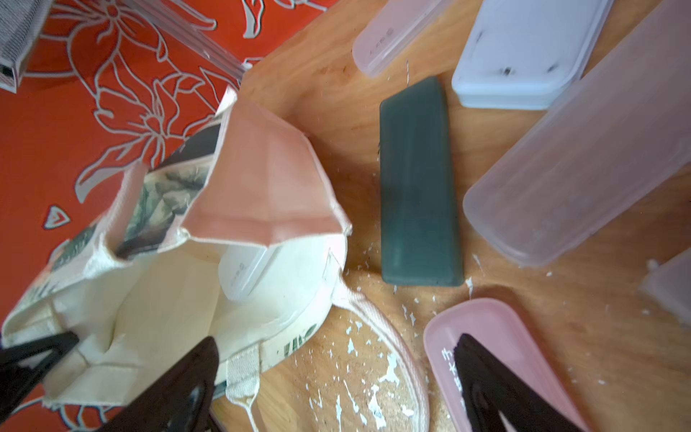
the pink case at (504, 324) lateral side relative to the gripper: right
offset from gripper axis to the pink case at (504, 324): right 0.121 m, down 0.061 m
